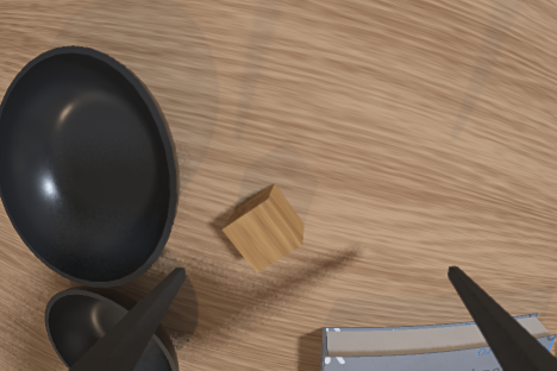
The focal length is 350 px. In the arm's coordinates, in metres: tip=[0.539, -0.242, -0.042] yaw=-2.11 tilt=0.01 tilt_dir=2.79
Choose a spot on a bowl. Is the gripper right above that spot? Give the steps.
Bowl: pixel (86, 167)
Spot straight below the gripper: (316, 223)
Gap right in the image ≈ -0.118 m
Gap up in the image ≈ 0.030 m
Image right, in the arm's axes = (cos(yaw), sin(yaw)) = (cos(-2.11), sin(-2.11)) = (-0.513, -0.858)
Image up, in the arm's axes = (-sin(yaw), cos(yaw)) = (0.858, -0.513)
Move = gap right × image right + gap up × image up = -0.118 × (-0.513, -0.858) + 0.030 × (0.858, -0.513) = (0.086, 0.086) m
New position = tip + move = (0.539, -0.242) + (0.086, 0.086) = (0.625, -0.156) m
Distance to move = √(0.086² + 0.086²) = 0.122 m
Lined up (within 0.02 m)? 0.122 ≥ 0.02, so no
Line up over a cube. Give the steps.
Cube: pixel (266, 228)
Spot straight below the gripper: (316, 223)
Gap right in the image ≈ -0.020 m
Gap up in the image ≈ 0.008 m
Image right, in the arm's axes = (cos(yaw), sin(yaw)) = (cos(-2.11), sin(-2.11)) = (-0.513, -0.858)
Image up, in the arm's axes = (-sin(yaw), cos(yaw)) = (0.858, -0.513)
Move = gap right × image right + gap up × image up = -0.020 × (-0.513, -0.858) + 0.008 × (0.858, -0.513) = (0.017, 0.013) m
New position = tip + move = (0.539, -0.242) + (0.017, 0.013) = (0.556, -0.229) m
Distance to move = √(0.017² + 0.013²) = 0.021 m
Lined up before the move (within 0.02 m)? 0.021 ≥ 0.02, so no
